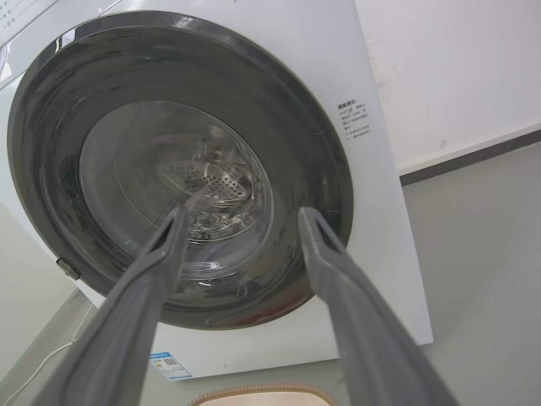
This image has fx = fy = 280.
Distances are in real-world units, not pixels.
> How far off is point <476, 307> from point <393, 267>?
29.6 cm
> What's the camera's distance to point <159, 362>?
64.0 cm
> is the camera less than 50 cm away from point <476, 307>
No
